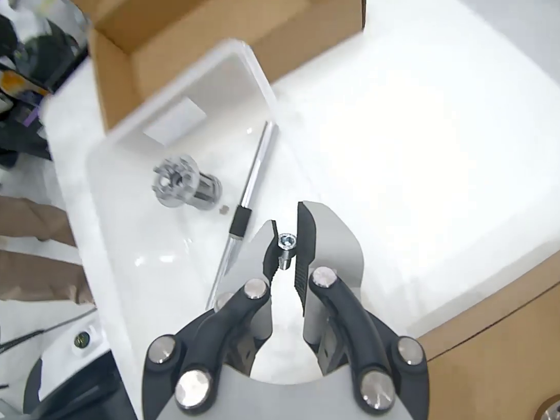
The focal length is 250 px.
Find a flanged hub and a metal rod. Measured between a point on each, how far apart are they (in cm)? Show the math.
Flanged hub: at (180, 186), depth ~ 26.1 cm
Metal rod: at (253, 180), depth ~ 28.0 cm
Difference in the image plane ~ 7.6 cm
Depth difference = 28.0 - 26.1 = 1.9 cm
Total distance = sqrt(difference in the image plane**2 + depth difference**2) = sqrt(7.6**2 + 1.9**2) = 7.8 cm
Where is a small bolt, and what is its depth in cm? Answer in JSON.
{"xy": [286, 246], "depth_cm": 12.2}
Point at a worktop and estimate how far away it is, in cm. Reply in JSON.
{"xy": [438, 118], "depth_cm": 24.4}
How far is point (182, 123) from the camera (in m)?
0.277
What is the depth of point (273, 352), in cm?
25.3
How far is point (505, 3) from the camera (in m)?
0.239
